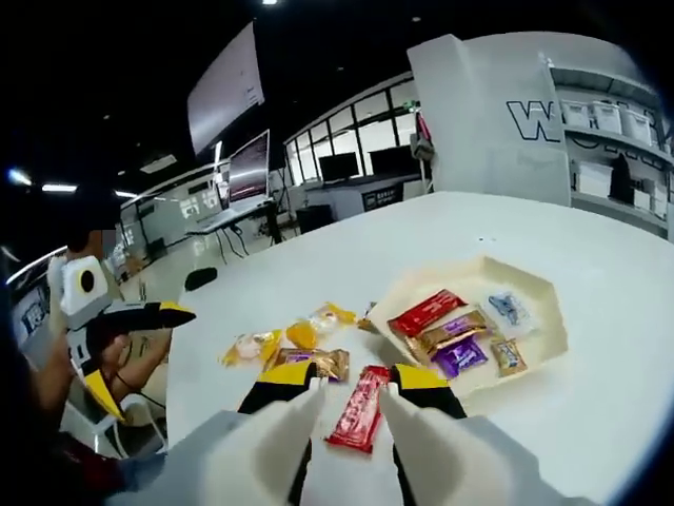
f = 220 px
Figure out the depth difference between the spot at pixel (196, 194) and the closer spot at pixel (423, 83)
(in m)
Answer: 2.45
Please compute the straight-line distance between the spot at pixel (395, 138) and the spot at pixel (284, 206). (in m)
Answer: 2.66
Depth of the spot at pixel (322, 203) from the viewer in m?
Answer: 2.74
